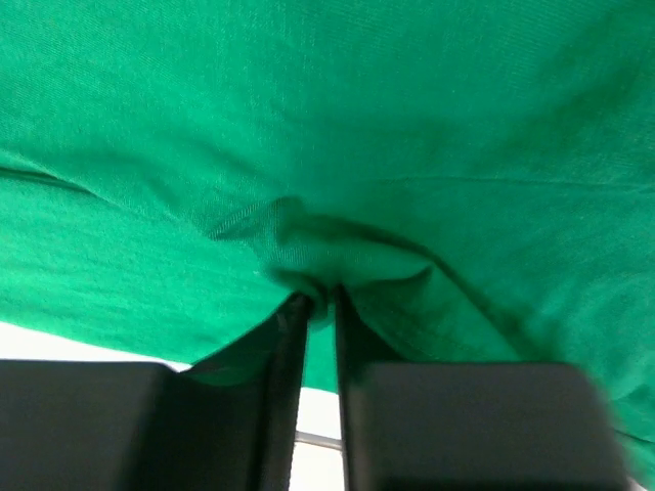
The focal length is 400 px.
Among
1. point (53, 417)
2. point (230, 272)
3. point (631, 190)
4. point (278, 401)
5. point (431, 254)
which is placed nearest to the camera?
point (53, 417)

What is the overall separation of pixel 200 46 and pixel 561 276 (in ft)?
0.397

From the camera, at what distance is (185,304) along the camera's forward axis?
0.175m

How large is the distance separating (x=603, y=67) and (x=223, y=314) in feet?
0.513

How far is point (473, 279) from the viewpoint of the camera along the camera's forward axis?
0.134 metres

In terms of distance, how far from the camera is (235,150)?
10.0 cm

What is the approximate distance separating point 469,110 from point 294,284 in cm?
8.4

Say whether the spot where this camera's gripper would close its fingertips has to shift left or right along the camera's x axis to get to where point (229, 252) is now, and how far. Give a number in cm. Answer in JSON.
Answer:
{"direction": "left", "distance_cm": 3.3}

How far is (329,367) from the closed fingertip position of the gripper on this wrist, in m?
0.061

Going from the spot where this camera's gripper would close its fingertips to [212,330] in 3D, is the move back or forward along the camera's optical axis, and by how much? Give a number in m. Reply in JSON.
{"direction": "forward", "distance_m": 0.035}

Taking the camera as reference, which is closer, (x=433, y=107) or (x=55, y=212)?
(x=433, y=107)

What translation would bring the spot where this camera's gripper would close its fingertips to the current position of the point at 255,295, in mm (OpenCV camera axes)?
(-27, 2, 15)

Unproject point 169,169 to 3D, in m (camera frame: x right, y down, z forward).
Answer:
(-0.044, -0.019, 0.105)

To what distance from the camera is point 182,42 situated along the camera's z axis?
0.275 ft

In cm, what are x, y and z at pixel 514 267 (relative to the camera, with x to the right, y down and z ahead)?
(5.7, 0.8, 12.7)

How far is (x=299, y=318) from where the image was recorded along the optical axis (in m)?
0.120

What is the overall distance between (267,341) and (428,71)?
6.9 cm

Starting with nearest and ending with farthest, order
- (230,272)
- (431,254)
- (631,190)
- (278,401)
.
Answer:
(278,401)
(631,190)
(431,254)
(230,272)

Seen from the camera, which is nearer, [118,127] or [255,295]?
[118,127]

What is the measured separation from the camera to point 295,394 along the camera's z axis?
0.359 feet

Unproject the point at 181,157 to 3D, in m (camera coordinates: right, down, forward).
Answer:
(-0.040, -0.022, 0.103)

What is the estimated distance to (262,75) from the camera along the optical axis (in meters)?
0.084

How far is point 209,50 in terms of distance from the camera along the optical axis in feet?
0.272

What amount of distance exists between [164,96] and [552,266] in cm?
12.0

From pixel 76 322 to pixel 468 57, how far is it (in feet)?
0.676

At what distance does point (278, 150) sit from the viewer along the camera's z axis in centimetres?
9.9

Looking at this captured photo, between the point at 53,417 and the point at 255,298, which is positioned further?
the point at 255,298
